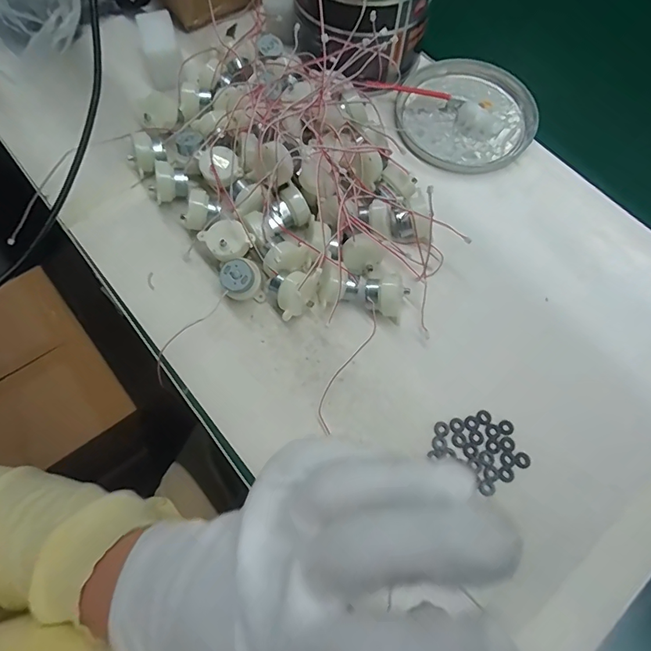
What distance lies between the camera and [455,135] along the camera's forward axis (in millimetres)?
415

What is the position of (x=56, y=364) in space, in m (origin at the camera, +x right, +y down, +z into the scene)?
(-0.346, 0.050, 0.563)

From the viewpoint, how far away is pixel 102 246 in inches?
14.21

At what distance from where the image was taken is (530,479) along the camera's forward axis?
0.299 metres

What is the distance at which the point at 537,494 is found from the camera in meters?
0.294

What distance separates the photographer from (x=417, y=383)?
1.066 ft

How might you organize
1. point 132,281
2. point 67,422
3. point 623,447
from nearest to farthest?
point 623,447, point 132,281, point 67,422

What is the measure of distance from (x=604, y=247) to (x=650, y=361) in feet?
0.331

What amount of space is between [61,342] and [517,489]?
21.85 inches

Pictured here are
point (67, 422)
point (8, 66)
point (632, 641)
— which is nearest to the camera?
point (632, 641)

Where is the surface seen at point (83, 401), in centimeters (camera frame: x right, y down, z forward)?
(-30.1, 9.5, 54.5)

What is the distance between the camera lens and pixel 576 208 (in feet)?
1.263

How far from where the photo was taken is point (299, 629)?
0.137m

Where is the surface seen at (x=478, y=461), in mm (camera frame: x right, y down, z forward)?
(106, 94, 303)

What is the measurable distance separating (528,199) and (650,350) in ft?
0.518

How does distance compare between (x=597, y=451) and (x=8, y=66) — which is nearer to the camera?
(x=597, y=451)

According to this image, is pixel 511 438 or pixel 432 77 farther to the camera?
pixel 432 77

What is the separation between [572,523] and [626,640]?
0.225 ft

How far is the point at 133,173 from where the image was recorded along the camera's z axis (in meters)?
0.383

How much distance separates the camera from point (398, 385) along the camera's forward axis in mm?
324

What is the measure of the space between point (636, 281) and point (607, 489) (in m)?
0.173

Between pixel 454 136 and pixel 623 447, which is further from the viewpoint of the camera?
pixel 454 136

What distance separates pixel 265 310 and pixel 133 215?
0.144 meters
